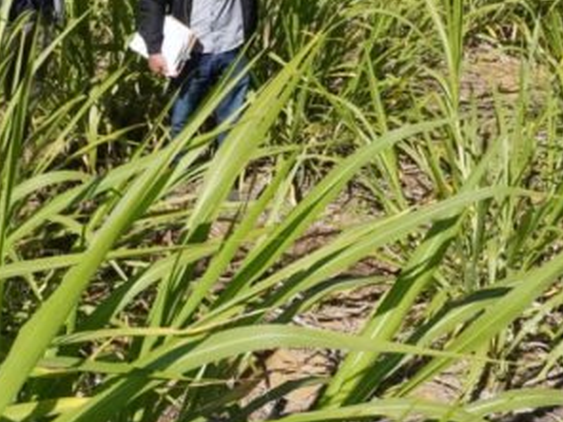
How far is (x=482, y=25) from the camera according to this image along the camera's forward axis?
3419mm

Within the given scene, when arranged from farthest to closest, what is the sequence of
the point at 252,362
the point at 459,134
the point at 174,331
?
the point at 459,134, the point at 252,362, the point at 174,331

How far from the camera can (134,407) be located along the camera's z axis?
1.06 meters

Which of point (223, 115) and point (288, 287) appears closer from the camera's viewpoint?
point (288, 287)

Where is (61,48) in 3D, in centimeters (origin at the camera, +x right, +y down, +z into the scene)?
(-63, -47, 251)

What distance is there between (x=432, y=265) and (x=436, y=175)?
93cm

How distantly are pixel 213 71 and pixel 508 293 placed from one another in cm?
149

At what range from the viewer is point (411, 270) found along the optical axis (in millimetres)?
1155

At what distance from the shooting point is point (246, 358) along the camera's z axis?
155 centimetres

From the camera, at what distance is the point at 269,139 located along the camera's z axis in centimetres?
257

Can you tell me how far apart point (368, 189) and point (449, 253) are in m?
0.51

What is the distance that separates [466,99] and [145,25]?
3.15ft

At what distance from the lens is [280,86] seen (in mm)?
1078

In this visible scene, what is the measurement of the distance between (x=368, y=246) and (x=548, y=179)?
1154mm

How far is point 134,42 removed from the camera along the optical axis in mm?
2320

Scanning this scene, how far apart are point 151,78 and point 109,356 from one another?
1568 mm

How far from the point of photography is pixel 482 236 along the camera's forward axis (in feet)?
5.88

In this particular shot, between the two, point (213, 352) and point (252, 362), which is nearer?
point (213, 352)

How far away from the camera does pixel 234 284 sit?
104cm

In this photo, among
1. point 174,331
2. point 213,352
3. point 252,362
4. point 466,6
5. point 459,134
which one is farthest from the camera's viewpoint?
point 466,6

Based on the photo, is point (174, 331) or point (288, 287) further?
point (288, 287)

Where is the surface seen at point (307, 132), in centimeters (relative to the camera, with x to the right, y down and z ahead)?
(7, -23, 260)

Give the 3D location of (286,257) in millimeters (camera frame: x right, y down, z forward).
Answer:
(6, 109, 2140)
